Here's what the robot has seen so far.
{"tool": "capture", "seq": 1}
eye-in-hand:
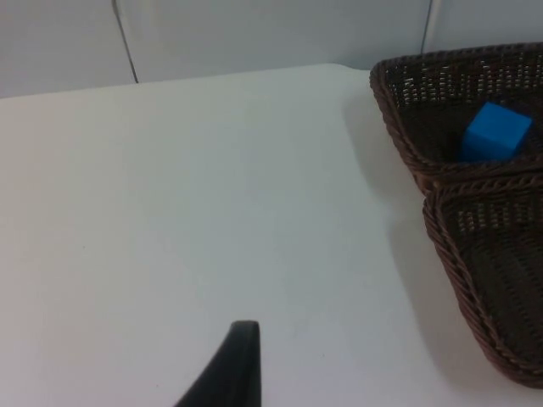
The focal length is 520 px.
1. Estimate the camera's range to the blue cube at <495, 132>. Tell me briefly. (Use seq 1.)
51.7 cm from the camera.
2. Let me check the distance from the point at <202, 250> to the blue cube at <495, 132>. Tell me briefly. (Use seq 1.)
About 31.2 cm apart.
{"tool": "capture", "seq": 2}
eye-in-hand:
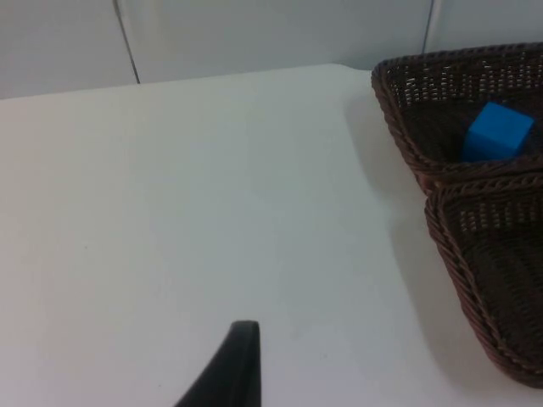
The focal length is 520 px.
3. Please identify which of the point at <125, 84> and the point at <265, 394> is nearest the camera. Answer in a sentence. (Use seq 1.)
The point at <265, 394> is in front.
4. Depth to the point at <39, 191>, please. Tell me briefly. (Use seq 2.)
Approximately 58.0 cm.
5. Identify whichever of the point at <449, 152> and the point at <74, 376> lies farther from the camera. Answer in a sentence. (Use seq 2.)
I'd go with the point at <449, 152>.
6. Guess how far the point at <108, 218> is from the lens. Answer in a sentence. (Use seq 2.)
It's 55.0 cm away.
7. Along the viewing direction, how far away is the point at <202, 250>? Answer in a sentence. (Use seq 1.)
It's about 51.7 cm away.
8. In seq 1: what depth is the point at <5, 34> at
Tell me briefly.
About 62.7 cm from the camera.
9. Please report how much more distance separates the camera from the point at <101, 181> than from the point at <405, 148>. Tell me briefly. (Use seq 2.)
Just about 8.2 cm.
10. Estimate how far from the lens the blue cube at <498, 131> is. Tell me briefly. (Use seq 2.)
Around 51.8 cm.
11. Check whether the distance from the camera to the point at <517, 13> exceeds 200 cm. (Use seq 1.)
No.
